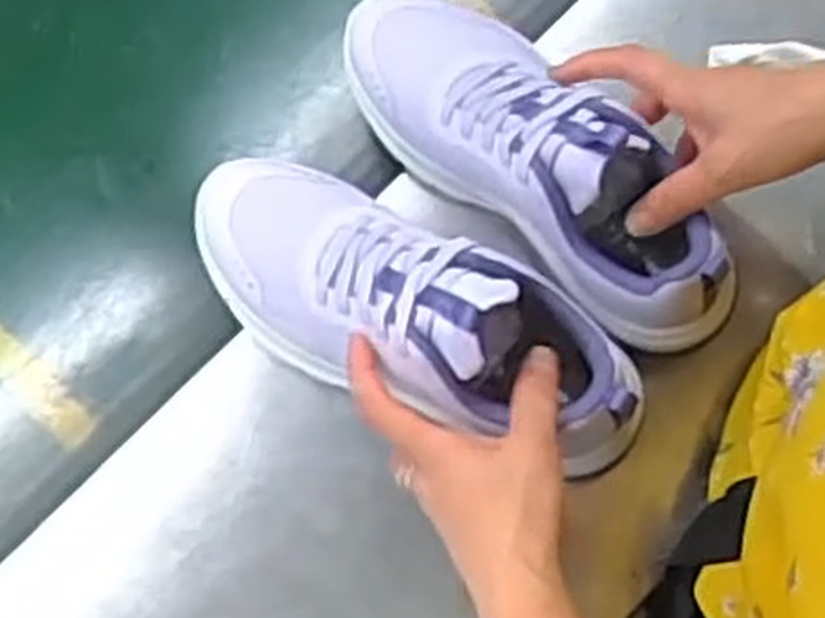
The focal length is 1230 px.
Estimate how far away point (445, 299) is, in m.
0.598
